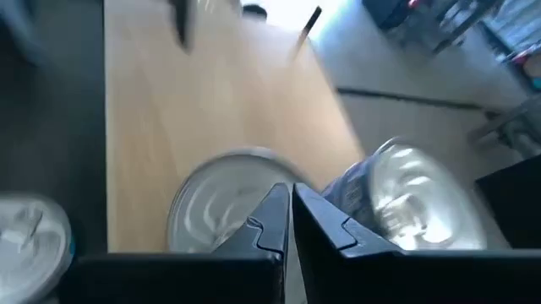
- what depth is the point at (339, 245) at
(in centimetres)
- About 6.1 cm.
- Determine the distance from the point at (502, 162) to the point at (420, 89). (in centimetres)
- About 96.8 cm.
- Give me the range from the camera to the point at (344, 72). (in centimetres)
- About 217.6 cm.
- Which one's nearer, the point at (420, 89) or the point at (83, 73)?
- The point at (83, 73).
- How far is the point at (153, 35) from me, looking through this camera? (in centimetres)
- About 21.0 cm.
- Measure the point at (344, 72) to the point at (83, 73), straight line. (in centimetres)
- About 209.1 cm.
